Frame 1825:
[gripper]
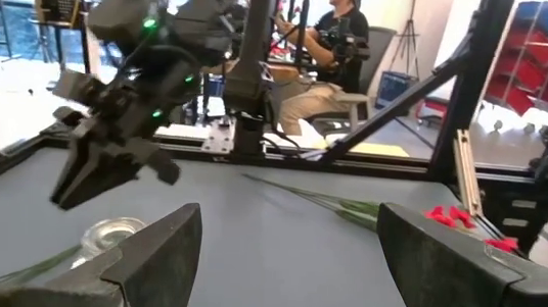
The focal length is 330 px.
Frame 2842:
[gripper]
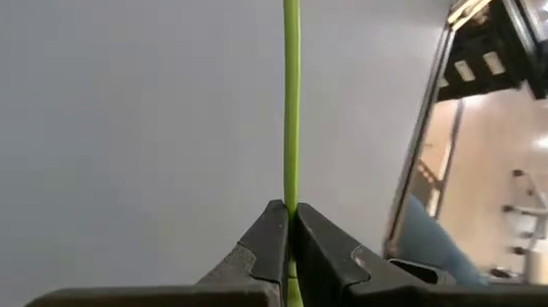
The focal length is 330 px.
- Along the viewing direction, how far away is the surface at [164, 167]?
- 0.166 m
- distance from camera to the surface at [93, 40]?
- 0.150 m
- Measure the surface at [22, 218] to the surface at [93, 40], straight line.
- 0.084 m
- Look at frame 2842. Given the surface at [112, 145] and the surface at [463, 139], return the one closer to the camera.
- the surface at [112, 145]
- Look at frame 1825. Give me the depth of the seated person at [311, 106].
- 1.874 m
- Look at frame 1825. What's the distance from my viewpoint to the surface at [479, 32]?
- 0.533 m
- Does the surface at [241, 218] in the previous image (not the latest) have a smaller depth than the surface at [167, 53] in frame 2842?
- no
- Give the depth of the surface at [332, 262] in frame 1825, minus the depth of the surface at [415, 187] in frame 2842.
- 0.067 m
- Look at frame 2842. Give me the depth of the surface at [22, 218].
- 0.128 m
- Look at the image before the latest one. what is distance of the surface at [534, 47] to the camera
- 3.939 m
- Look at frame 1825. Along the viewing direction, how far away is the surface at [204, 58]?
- 0.363 m
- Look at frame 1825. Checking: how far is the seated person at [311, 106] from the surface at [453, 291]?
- 1.833 m
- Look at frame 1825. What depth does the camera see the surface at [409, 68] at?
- 4.785 m
